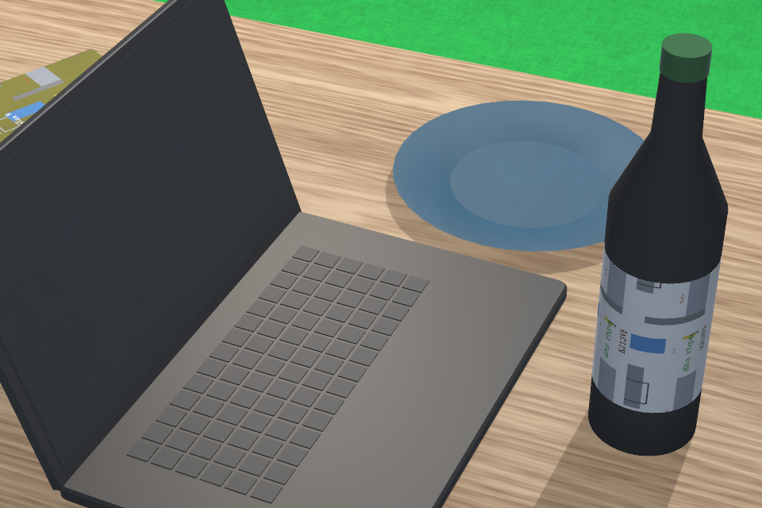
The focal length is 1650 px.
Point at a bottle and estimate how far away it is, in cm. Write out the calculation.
Location: (660, 269)
Endpoints: (605, 238), (721, 250)
Apparent size = sqrt((721 - 605)^2 + (250 - 238)^2) = 117 px
Real size ≈ 7.4 cm
Distance from the camera = focal length * real size / apparent size = 1650 * 7.4 / 117 = 104.4 cm
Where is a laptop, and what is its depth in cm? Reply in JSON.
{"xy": [231, 303], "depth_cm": 125.6}
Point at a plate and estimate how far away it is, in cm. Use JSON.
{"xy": [515, 174], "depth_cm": 141.0}
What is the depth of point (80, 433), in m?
1.114
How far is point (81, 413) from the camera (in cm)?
111.5
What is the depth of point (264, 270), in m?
1.289
